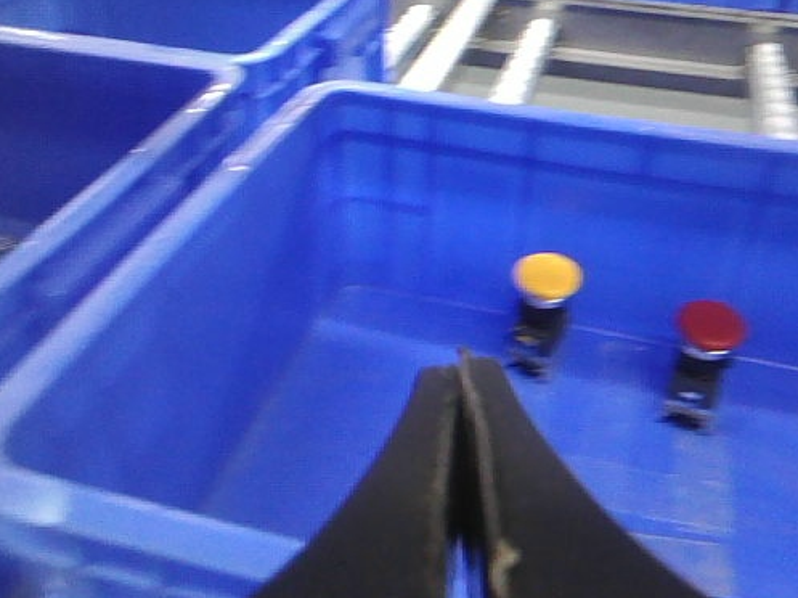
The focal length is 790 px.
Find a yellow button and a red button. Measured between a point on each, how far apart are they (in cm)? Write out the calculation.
Yellow button: pixel (549, 277), depth: about 48.5 cm
Red button: pixel (708, 327), depth: about 45.4 cm
Offset across the image: about 9.0 cm
Depth offset = 48.5 - 45.4 = 3.1 cm
Total distance = sqrt(offset across the image^2 + depth offset^2) = sqrt(9.0^2 + 3.1^2) = 9.5 cm
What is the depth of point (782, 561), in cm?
42.0
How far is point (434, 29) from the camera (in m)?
1.111
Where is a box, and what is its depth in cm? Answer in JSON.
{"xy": [612, 137], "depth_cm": 47.4}
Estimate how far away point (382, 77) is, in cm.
84.1
